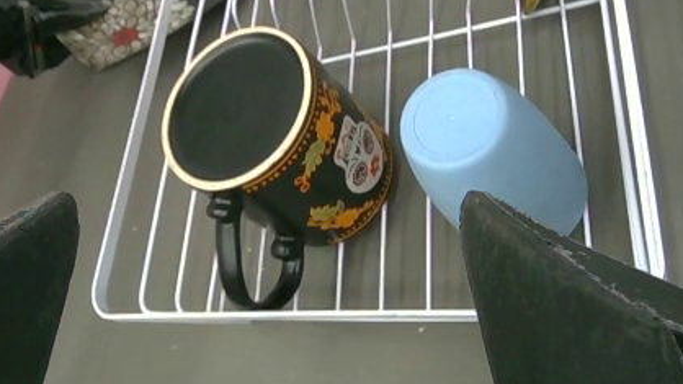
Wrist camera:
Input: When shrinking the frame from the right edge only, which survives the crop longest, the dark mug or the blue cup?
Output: the dark mug
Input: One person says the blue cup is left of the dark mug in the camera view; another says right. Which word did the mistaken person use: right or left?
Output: left
